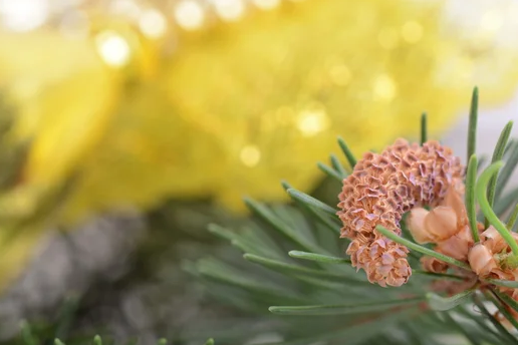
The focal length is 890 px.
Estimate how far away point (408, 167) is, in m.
0.12
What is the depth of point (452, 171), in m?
0.12
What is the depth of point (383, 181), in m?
0.12
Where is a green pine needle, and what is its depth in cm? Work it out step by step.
Position in the image: (346, 307)
Opposite edges: (270, 311), (423, 299)
Apparent size = √((423 − 270)² + (311 − 299)²) = 153 px
Actual size ≈ 2.2 cm
Distance = focal length × actual size / apparent size = 890 × 2.2 / 153 = 12.8 cm
